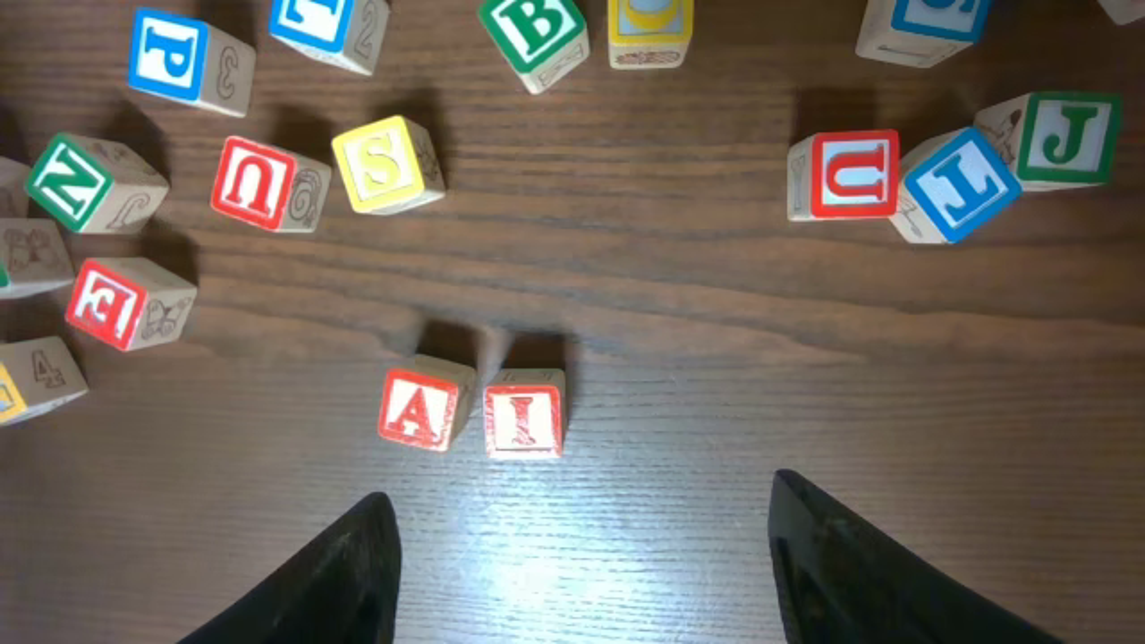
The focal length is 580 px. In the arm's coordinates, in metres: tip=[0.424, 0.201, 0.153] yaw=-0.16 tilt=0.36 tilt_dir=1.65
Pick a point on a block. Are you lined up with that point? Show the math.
Block: pixel (192, 63)
Going straight down, the gripper lands at: (601, 370)
Error right in the image ≈ -0.155 m
Error up in the image ≈ 0.121 m
Image right, in the arm's axes = (cos(yaw), sin(yaw)) = (cos(-0.16), sin(-0.16)) = (0.987, -0.159)
Image up, in the arm's axes = (-sin(yaw), cos(yaw)) = (0.159, 0.987)
Move = error right × image right + error up × image up = -0.155 × (0.987, -0.159) + 0.121 × (0.159, 0.987) = (-0.134, 0.144) m
New position = tip + move = (0.424, 0.201) + (-0.134, 0.144) = (0.290, 0.345) m
Length of the move = √((-0.134)² + 0.144²) = 0.197 m
Lined up (within 0.02 m)? 0.197 ≥ 0.02, so no
